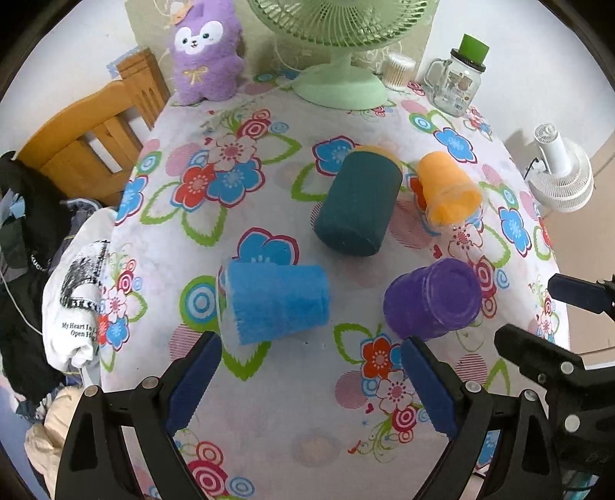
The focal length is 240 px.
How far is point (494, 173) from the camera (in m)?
0.294
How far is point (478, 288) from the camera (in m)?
0.146
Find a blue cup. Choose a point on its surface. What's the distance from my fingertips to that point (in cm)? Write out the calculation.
Where the fingertips would meet: pixel (309, 329), depth ~ 13.1 cm
Blue cup: pixel (272, 301), depth ~ 16.0 cm
Ahead = object depth - fingertip depth = 16.0 - 13.1 = 2.9 cm
Right of the fingertips ~ -2.5 cm
Down from the fingertips ~ -1.2 cm
Straight-line distance = sqrt(ahead**2 + right**2 + down**2) = sqrt(2.9**2 + (-2.5)**2 + (-1.2)**2) = 4.0 cm
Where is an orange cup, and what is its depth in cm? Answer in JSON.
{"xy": [451, 195], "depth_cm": 19.6}
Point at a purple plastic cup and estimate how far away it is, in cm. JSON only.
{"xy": [428, 302], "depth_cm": 14.4}
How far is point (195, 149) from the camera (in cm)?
28.6
